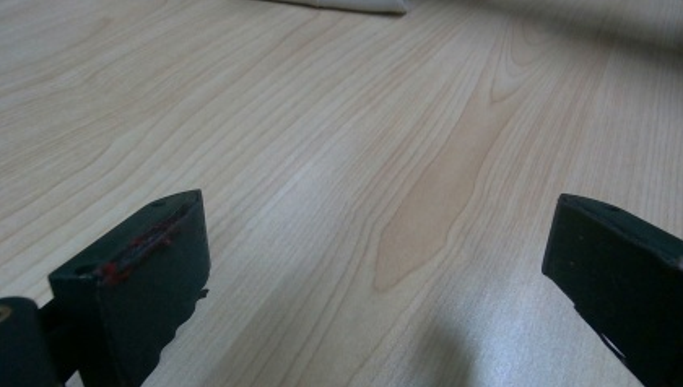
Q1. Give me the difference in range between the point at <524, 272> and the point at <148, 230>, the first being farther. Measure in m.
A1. 0.064

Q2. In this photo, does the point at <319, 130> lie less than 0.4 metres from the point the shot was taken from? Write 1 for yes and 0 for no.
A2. 1

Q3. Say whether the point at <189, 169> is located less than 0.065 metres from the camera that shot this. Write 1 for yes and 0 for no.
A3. 0

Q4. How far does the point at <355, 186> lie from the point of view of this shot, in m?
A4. 0.150

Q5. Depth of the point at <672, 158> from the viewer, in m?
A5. 0.173

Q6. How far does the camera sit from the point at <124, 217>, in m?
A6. 0.134

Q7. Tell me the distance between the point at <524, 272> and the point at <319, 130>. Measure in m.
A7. 0.106

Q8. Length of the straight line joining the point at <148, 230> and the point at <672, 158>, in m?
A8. 0.229

